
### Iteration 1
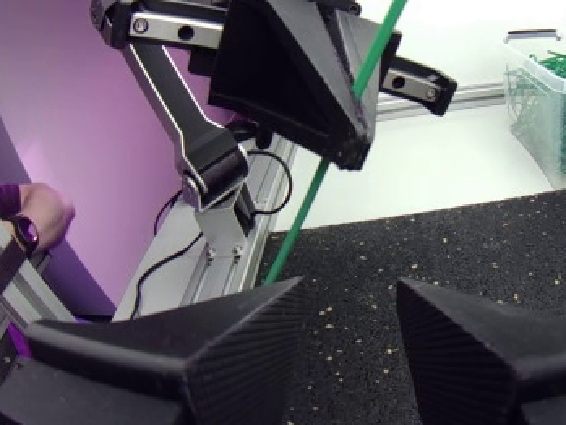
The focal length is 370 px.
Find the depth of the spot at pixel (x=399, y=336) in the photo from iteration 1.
32.8 cm

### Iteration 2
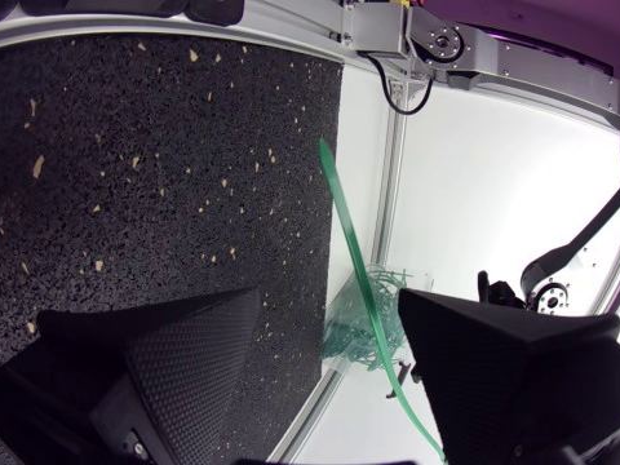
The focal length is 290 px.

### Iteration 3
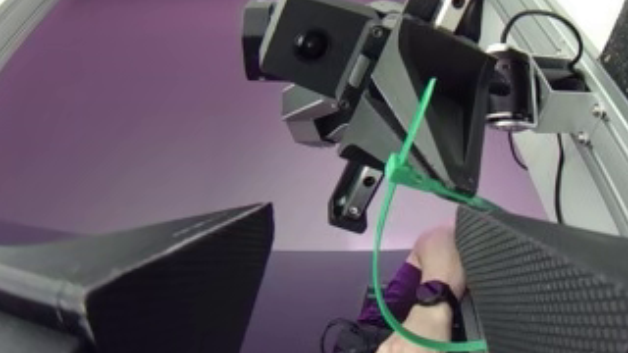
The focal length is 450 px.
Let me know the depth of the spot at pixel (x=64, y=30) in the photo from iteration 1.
130.1 cm
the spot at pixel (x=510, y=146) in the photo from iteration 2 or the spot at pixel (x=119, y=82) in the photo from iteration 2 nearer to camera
The spot at pixel (x=119, y=82) in the photo from iteration 2
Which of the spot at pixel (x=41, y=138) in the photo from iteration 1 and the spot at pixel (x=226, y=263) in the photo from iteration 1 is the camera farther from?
The spot at pixel (x=41, y=138) in the photo from iteration 1
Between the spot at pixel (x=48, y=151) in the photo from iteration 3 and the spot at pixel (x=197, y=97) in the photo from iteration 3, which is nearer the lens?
The spot at pixel (x=48, y=151) in the photo from iteration 3
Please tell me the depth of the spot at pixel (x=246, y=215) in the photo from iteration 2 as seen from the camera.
23.5 cm
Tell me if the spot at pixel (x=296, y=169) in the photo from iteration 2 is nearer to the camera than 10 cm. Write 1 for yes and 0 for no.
0
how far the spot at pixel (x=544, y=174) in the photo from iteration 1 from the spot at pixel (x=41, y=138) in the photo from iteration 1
159.8 cm
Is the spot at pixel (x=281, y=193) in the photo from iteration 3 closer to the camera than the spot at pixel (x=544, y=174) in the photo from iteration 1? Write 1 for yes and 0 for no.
0
